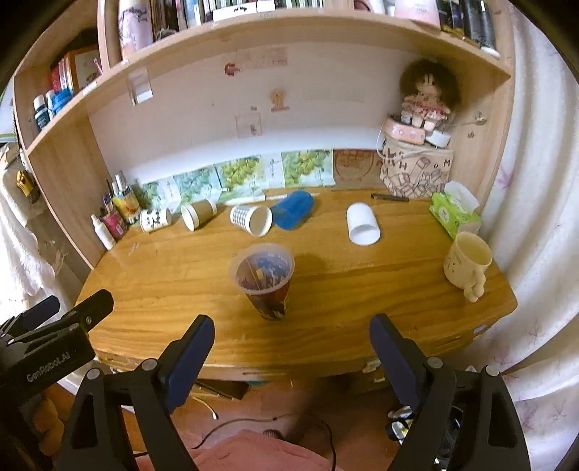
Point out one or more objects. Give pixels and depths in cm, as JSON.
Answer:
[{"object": "checked cup", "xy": [251, 220], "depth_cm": 46.8}, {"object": "printed plastic cup", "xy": [266, 280], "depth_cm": 36.3}]

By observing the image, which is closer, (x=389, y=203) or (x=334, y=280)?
(x=334, y=280)

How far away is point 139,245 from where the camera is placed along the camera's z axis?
54.5 centimetres

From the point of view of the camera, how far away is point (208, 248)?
1.642 feet

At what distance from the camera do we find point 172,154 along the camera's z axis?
568mm

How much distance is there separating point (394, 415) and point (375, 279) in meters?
0.728

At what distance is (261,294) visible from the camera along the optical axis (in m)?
0.282

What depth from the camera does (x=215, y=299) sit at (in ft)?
1.316

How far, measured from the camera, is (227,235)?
524 mm

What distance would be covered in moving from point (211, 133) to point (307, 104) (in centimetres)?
28.0

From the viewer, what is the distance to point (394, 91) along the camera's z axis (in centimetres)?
45.8

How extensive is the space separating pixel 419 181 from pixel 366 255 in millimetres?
301

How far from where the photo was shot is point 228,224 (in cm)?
55.6

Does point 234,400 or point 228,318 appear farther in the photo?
point 234,400

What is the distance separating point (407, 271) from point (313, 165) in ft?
1.378

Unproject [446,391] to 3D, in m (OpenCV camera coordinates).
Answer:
(0.052, 0.046, 0.052)

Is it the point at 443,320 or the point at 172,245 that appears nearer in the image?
the point at 443,320

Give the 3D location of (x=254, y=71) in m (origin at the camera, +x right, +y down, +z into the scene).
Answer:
(-0.097, -0.471, 0.425)
